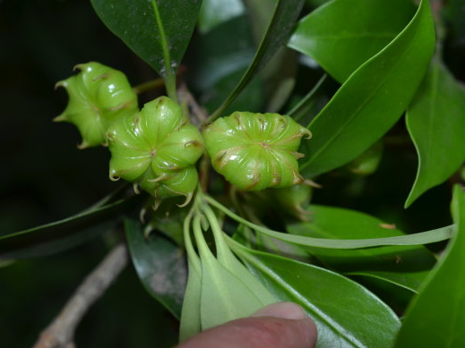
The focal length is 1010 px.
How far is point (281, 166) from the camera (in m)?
0.222
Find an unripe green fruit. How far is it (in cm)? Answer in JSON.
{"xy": [157, 149], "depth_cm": 22.3}
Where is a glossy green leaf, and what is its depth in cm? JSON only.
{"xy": [343, 241], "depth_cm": 22.3}
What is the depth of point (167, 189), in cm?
22.6
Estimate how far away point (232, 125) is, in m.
0.224
